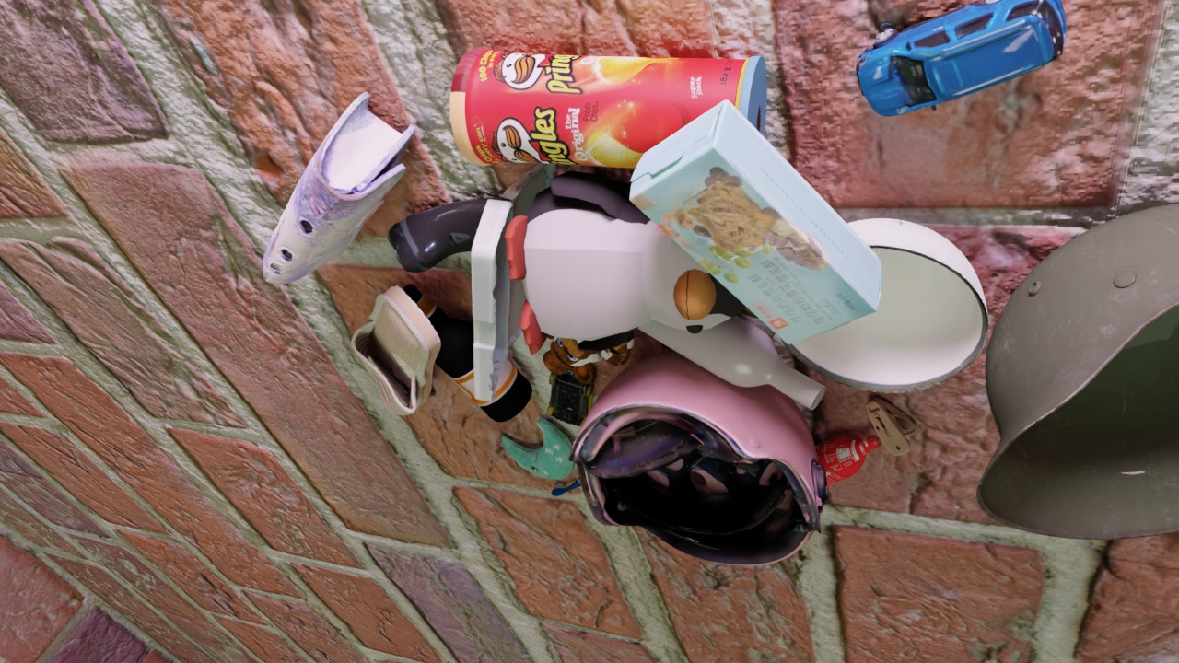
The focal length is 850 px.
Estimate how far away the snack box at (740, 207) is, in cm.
56.2
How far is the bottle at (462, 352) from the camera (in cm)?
90.6
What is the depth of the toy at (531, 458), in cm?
103.5
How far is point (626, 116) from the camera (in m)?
0.566
